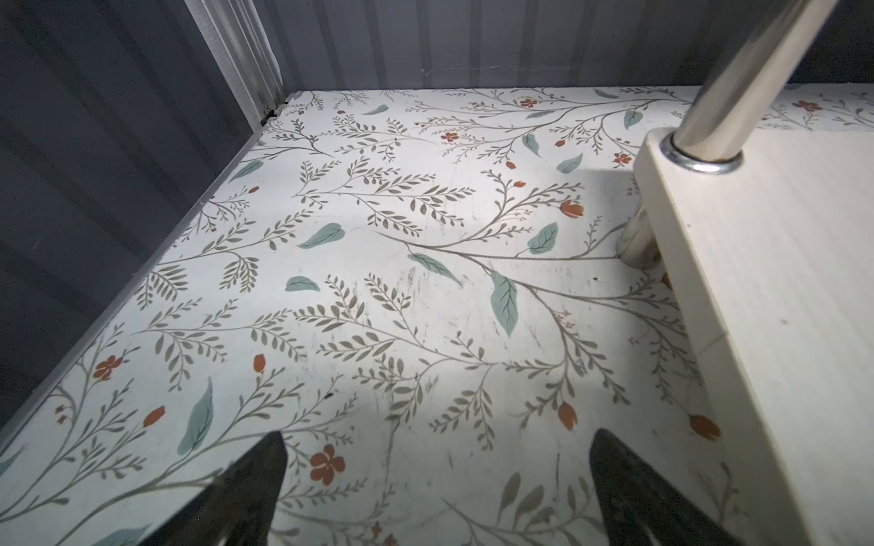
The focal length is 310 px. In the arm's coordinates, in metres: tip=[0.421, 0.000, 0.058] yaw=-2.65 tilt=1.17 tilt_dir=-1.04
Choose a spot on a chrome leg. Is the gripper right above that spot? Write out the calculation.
Chrome leg: at (635, 245)
Spot straight below the gripper: (443, 477)
Offset right in the picture ≈ 0.113 m
Offset up in the picture ≈ 0.103 m
Picture right, in the arm's axes = (cos(yaw), sin(yaw)) = (cos(-2.65), sin(-2.65)) = (-0.882, -0.472)
Picture up, in the arm's axes = (-sin(yaw), cos(yaw)) = (0.472, -0.882)
Move = offset right × picture right + offset up × picture up = 0.113 × (-0.882, -0.472) + 0.103 × (0.472, -0.882) = (-0.051, -0.144) m
Target = tip + move = (0.421, 0.000) + (-0.051, -0.144) = (0.370, -0.144) m
Length of the move = √((-0.051)² + (-0.144)²) = 0.153 m
Lined up (within 0.02 m)? 0.153 ≥ 0.02, so no
